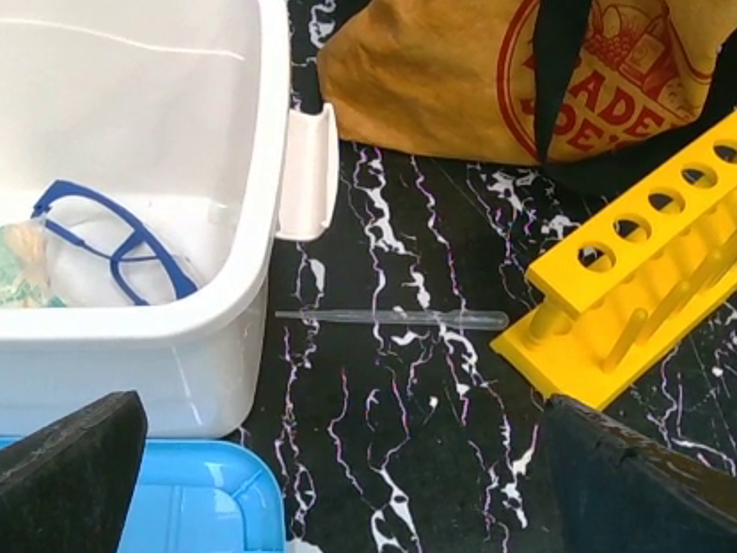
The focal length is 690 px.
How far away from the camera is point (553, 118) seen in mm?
464

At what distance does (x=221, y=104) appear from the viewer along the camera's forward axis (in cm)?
43.8

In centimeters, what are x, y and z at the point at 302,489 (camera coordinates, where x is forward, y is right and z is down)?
(39.9, -3.9, 12.5)

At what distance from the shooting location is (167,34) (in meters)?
0.402

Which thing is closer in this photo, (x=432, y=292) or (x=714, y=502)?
(x=714, y=502)

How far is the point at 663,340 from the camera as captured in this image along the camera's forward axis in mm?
449

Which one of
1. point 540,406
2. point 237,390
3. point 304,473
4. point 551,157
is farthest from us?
point 551,157

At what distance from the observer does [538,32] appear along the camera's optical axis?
440mm

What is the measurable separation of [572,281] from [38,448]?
32.0 cm

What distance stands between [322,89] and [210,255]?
0.167 metres

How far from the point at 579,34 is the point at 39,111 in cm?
34.1

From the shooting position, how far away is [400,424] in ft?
1.393

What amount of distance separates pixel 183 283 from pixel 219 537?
0.491 feet

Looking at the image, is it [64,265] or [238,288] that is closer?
[238,288]

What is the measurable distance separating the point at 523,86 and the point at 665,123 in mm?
95

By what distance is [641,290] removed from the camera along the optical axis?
1.543 feet

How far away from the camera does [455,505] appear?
39.8 centimetres

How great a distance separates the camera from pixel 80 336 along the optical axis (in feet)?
0.825

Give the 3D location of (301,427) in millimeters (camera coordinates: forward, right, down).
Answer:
(420, -42, 93)

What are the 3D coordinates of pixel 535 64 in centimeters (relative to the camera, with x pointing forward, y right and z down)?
(45.3, 10.6, -13.4)

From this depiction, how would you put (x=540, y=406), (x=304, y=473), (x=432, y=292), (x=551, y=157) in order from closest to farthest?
(x=304, y=473)
(x=540, y=406)
(x=432, y=292)
(x=551, y=157)

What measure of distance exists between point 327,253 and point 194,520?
203 millimetres
